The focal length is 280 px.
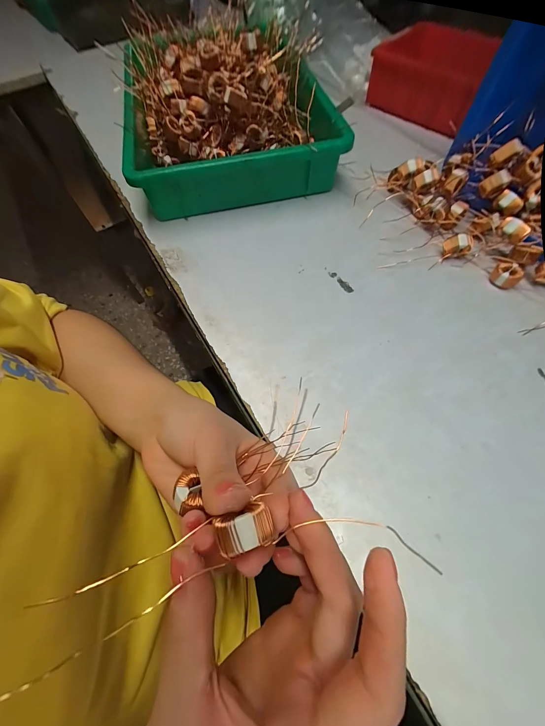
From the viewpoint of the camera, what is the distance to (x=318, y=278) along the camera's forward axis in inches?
11.52

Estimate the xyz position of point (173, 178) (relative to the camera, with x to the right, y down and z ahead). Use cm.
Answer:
(-9.9, -18.5, 28.2)

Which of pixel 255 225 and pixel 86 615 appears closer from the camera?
pixel 86 615

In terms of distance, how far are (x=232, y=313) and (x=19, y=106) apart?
101.1 cm

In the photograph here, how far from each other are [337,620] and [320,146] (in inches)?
14.88

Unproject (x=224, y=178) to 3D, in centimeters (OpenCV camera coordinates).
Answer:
(-4.9, -19.2, 29.3)

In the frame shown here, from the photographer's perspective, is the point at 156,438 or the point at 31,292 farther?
the point at 31,292

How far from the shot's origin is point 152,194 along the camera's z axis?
300 millimetres

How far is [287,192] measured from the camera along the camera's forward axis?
13.33 inches

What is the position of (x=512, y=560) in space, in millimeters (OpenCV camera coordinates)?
(154, 127, 181)

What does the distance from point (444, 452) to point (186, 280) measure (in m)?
0.285

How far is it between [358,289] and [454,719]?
11.73 inches

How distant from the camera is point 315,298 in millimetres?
280

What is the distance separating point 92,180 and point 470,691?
113.6 cm

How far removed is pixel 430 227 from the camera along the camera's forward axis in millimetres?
310

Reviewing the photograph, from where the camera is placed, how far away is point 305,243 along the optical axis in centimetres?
31.3

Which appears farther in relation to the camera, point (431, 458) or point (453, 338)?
point (453, 338)

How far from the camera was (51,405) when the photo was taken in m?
0.188

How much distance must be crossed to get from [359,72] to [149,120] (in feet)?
1.085

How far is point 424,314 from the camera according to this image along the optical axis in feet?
0.890

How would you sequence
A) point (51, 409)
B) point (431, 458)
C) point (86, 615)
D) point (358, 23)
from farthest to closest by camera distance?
point (358, 23) > point (431, 458) > point (51, 409) > point (86, 615)

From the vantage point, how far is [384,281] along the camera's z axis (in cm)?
28.6

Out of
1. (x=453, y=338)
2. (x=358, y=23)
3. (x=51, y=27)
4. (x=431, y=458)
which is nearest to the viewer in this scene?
(x=431, y=458)
